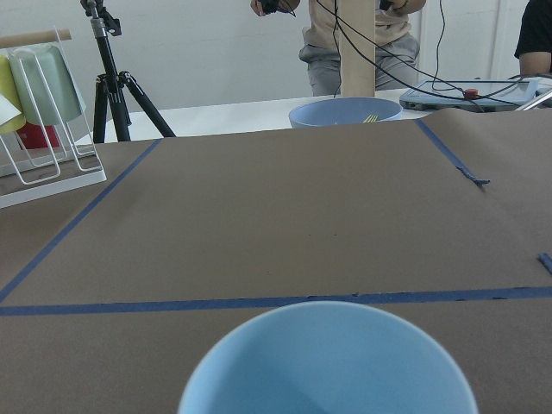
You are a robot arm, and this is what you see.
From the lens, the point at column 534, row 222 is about 0.32 m away.
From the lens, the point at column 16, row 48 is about 0.46 m away.
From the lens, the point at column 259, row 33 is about 2.27 m away.
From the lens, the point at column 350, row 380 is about 0.14 m away.
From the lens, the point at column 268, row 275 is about 0.30 m away.
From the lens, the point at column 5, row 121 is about 0.42 m away.
